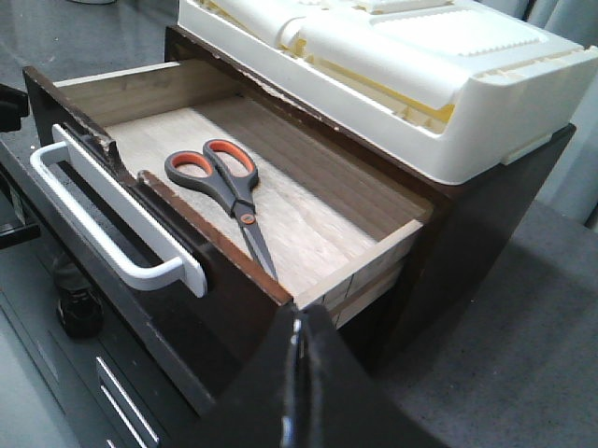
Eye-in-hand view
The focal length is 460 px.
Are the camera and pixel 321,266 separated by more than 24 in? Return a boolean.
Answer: false
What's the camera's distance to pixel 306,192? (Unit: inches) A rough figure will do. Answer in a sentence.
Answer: Looking through the camera, pixel 306,192 is about 16 in away.
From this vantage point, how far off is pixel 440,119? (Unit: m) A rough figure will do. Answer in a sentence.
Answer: The distance from the camera to pixel 440,119 is 0.30 m.
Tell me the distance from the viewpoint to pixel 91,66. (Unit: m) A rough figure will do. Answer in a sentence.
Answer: The z-distance from the camera to pixel 91,66 is 0.85 m.
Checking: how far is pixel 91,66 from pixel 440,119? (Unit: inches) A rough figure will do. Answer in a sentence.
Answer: The Euclidean distance from pixel 91,66 to pixel 440,119 measures 30 in.
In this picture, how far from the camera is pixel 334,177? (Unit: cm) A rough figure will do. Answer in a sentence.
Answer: Pixel 334,177 lies at roughly 44 cm from the camera.
